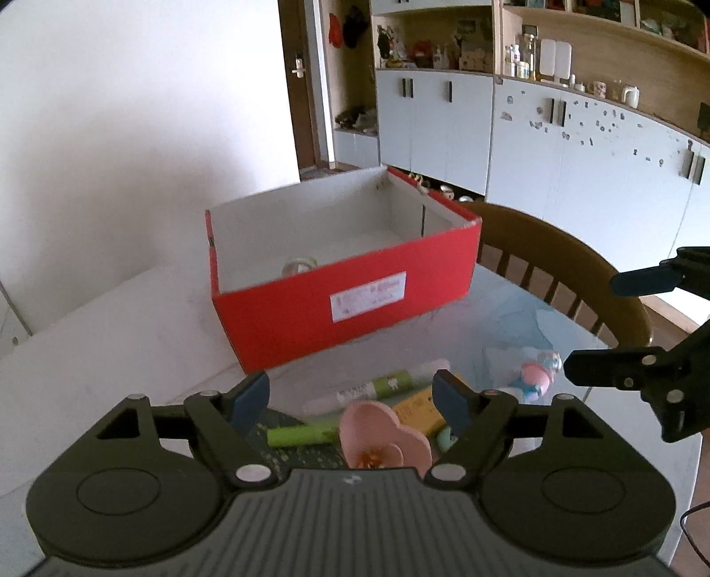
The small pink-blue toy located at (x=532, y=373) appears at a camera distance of 26 centimetres.
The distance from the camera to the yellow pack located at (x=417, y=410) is 24 centimetres.
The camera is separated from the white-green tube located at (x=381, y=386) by 28 centimetres.
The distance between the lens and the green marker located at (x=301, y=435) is 25 centimetres.
